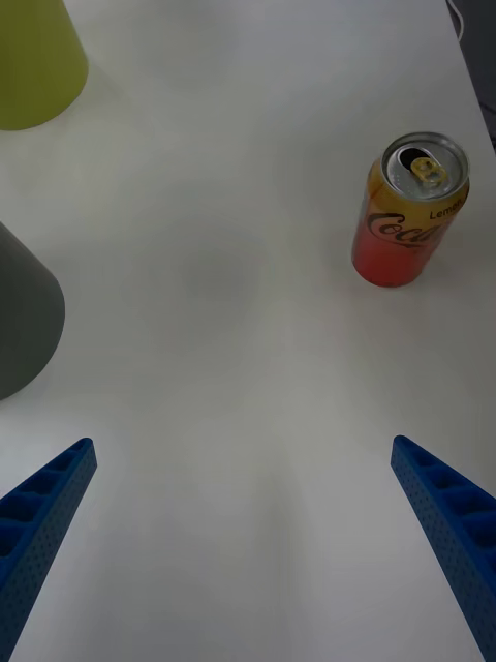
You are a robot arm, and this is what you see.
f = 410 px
In this picture, how far from the camera is the can near x=411, y=213? Reply in plain English. Depth: 0.259 metres.
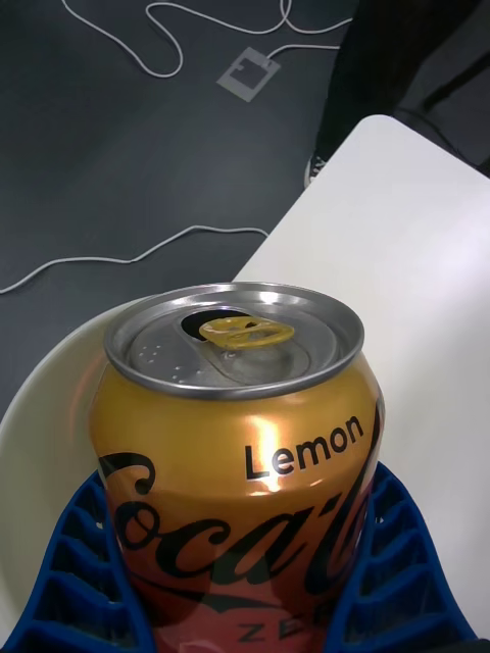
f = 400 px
In this picture, how far from the camera is the white table near x=409, y=256? Reply in plain English. Depth: 0.532 metres.
